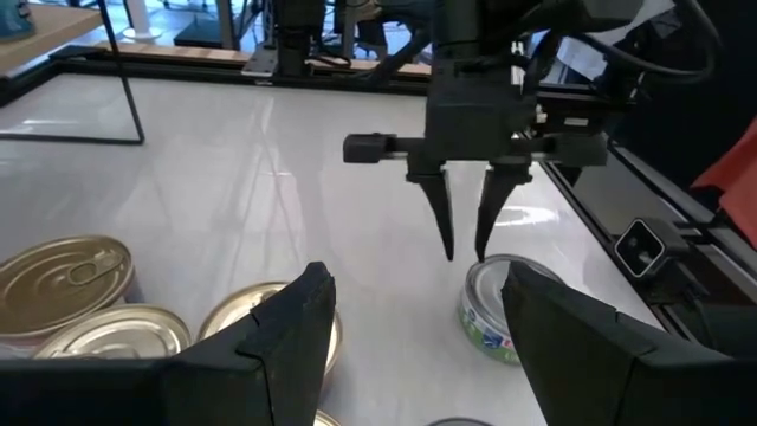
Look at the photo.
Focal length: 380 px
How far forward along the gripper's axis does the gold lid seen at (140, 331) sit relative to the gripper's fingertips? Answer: 3.6 inches.
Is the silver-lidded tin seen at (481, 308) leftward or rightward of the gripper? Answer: Right.
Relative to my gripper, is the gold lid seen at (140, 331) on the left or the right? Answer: Left.
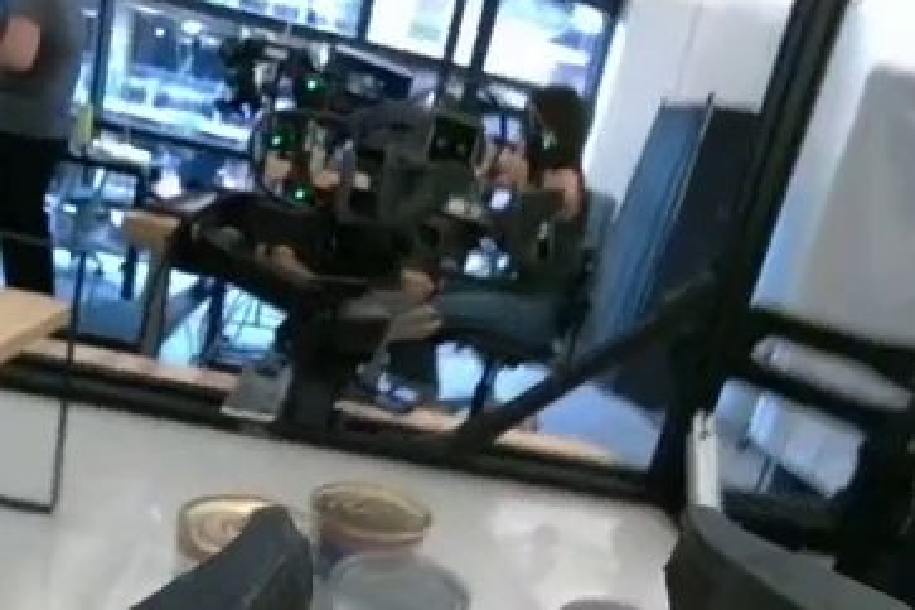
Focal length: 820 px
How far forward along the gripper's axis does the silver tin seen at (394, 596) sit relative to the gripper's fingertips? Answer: 12.9 inches.
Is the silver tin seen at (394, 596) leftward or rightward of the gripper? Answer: Left.
